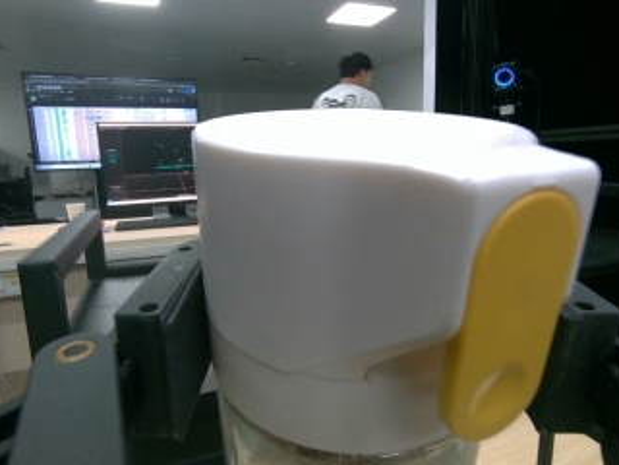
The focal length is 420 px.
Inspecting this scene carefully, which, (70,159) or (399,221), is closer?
(399,221)

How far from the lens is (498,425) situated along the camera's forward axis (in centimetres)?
6.5

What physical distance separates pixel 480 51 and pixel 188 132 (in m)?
1.145

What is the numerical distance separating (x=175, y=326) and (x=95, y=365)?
0.013m

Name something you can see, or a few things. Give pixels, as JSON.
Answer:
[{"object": "person", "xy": [349, 86]}]

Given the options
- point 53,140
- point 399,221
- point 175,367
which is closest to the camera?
point 399,221

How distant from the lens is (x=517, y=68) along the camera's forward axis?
1111 mm

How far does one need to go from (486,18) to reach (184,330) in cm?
130.0

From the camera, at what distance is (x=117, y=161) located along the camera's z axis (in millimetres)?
1686

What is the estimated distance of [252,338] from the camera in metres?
0.066

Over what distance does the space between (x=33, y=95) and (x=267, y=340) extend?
4276 mm

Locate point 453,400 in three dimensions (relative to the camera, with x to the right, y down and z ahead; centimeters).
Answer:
(2.1, 2.4, 6.0)

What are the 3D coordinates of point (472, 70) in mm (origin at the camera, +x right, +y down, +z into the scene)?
(449, -444, 1147)

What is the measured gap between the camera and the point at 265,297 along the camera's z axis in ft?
0.203

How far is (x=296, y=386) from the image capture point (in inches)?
2.54

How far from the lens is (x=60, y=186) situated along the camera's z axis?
12.156ft

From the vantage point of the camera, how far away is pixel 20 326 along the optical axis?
1345 mm

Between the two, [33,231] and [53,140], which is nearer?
[33,231]
